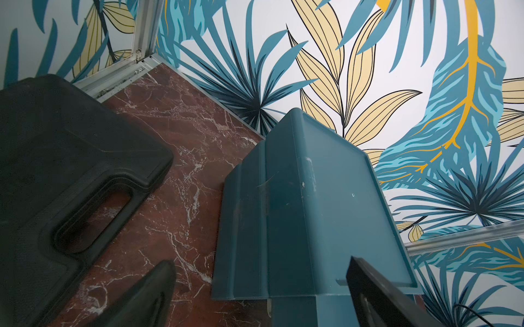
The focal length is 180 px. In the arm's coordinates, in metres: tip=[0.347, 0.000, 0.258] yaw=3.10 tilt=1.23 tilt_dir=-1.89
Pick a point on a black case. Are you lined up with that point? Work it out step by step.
Black case: at (73, 152)
Where the gripper would land if lowered straight down: (151, 296)
Offset right in the image ≈ -0.140 m
Offset up in the image ≈ 0.124 m
Image right, in the arm's axes = (cos(yaw), sin(yaw)) = (cos(3.10), sin(3.10)) = (-0.999, 0.042)
Image up, in the arm's axes = (-sin(yaw), cos(yaw)) = (-0.042, -0.999)
Move = offset right × image right + offset up × image up = -0.140 × (-0.999, 0.042) + 0.124 × (-0.042, -0.999) = (0.135, -0.130) m
New position = tip + move = (0.347, 0.000) + (0.135, -0.130) = (0.482, -0.130) m
Length of the move = √(0.135² + (-0.130)²) = 0.187 m
Lined up (within 0.02 m)? 0.187 ≥ 0.02, so no
